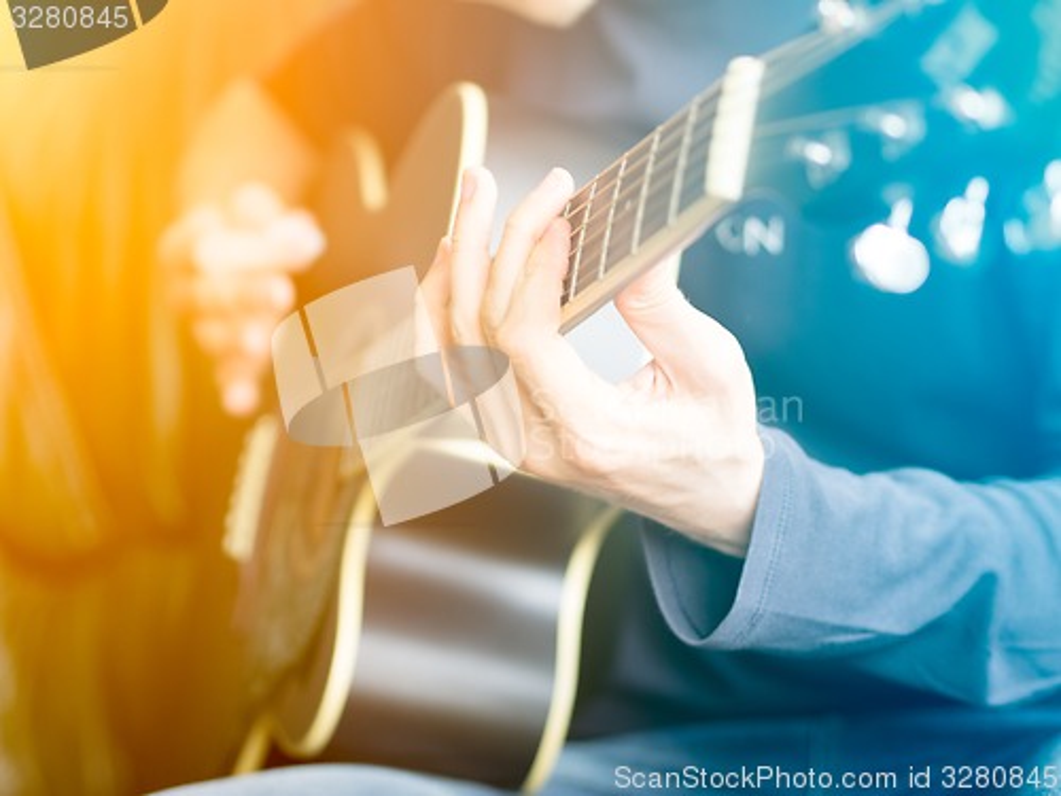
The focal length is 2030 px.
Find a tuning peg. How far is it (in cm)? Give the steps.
Position in the image: (892, 253)
Edges: (892, 204), (892, 291)
Apparent size = 291 - 204 = 87 px
Actual size: about 3.9 cm
Distance = focal length * actual size / apparent size = 2030 * 3.9 / 87 = 91.0 cm
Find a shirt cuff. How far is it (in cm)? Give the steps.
Position in the image: (722, 578)
Edges: (680, 637), (798, 448)
Apparent size = sqrt((798 - 680)^2 + (637 - 448)^2) = 223 px
Actual size: about 9.5 cm
Distance = focal length * actual size / apparent size = 2030 * 9.5 / 223 = 86.5 cm
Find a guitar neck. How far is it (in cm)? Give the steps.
Position in the image: (661, 192)
Edges: (563, 330), (762, 62)
Apparent size = sqrt((762 - 563)^2 + (330 - 62)^2) = 334 px
Actual size: about 12.9 cm
Distance = focal length * actual size / apparent size = 2030 * 12.9 / 334 = 78.4 cm
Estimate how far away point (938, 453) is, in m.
0.894
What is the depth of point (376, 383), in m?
0.955
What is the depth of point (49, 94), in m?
1.009
